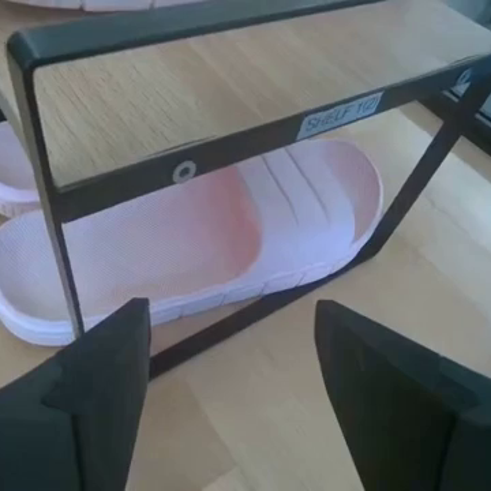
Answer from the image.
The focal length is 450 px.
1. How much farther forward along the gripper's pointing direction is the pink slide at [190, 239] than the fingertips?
The pink slide at [190, 239]: 150 millimeters.
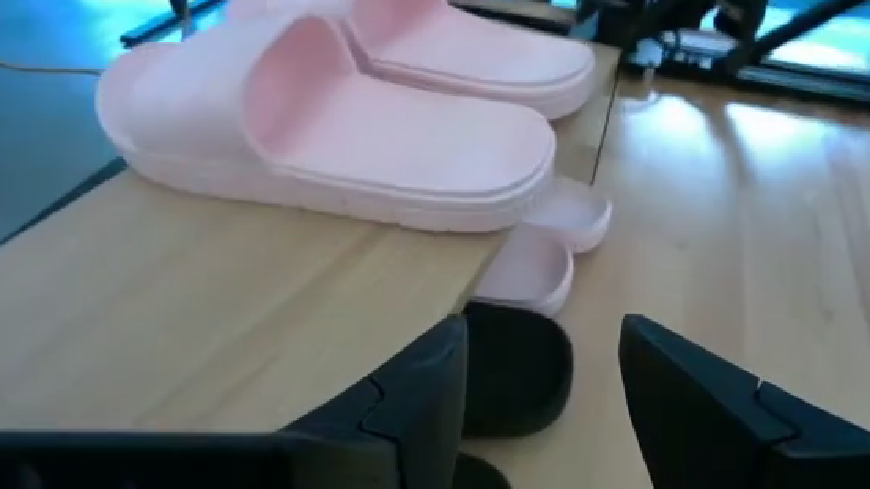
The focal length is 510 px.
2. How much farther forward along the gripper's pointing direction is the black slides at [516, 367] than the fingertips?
The black slides at [516, 367]: 185 millimeters.
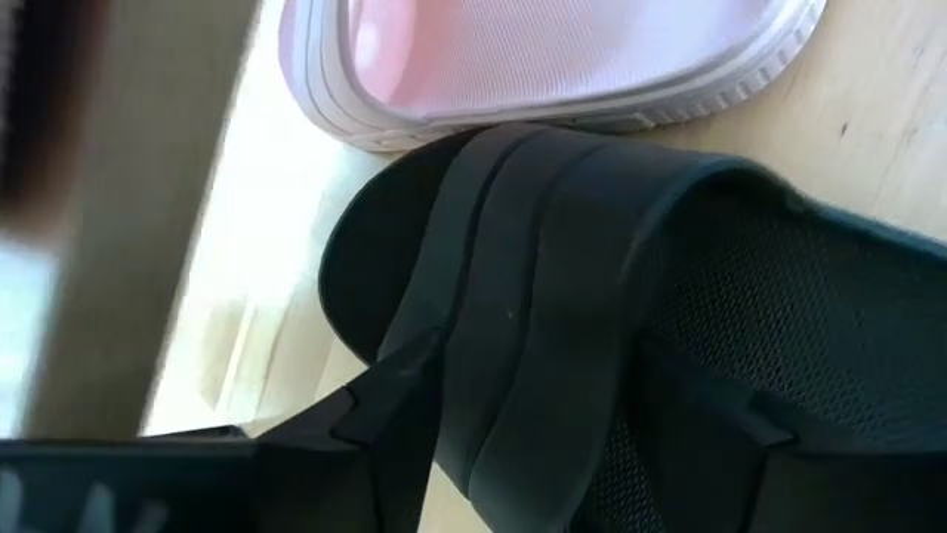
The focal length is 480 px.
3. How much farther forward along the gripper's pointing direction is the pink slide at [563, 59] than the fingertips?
The pink slide at [563, 59]: 107 millimeters.
